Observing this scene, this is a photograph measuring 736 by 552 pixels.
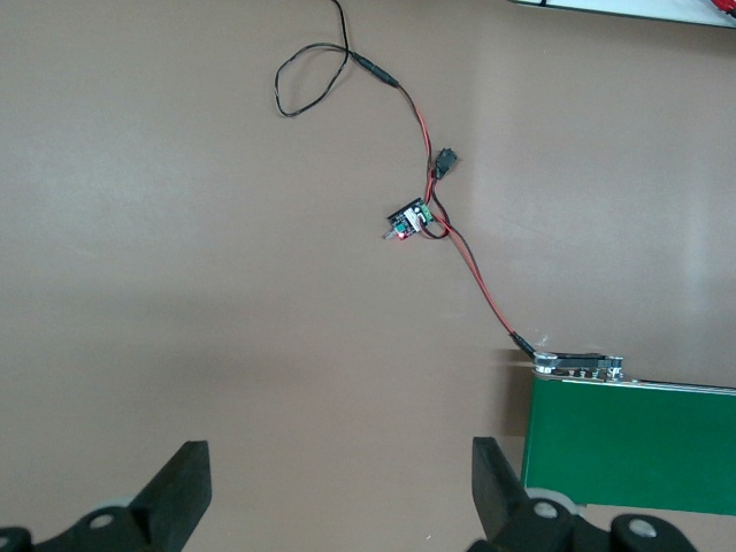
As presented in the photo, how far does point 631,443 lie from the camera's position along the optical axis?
1.742 feet

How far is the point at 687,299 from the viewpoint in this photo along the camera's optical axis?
590 mm

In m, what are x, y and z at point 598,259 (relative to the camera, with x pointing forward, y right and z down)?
(0.585, 0.299, -0.028)

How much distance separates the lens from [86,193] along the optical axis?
566mm

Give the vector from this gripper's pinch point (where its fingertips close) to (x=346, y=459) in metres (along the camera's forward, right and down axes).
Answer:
(0.432, -0.023, 0.177)

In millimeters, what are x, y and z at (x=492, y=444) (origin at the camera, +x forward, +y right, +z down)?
(150, 41, 55)

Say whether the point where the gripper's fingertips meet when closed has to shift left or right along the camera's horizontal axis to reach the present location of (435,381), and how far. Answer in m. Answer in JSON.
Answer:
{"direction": "right", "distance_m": 0.095}

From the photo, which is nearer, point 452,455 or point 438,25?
point 438,25

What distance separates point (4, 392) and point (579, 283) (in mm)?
770

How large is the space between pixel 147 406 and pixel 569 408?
1.759 ft

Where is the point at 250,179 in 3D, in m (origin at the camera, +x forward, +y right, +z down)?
(0.569, -0.156, -0.129)

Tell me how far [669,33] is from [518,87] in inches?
8.13

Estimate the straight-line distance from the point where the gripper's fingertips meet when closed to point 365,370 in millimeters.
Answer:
429

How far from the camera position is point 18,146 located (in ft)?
1.84

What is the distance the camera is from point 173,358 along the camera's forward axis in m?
0.58

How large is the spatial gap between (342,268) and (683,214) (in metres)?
0.46

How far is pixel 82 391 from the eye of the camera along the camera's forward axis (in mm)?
583

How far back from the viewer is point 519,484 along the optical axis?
11.9 cm

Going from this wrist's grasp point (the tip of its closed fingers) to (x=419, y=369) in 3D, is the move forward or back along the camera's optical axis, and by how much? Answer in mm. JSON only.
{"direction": "forward", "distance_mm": 426}

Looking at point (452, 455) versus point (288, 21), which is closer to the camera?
point (288, 21)

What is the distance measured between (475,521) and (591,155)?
0.51 metres

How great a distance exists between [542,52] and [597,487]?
0.55 meters

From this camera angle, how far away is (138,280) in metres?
0.57

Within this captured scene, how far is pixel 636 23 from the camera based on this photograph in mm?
565
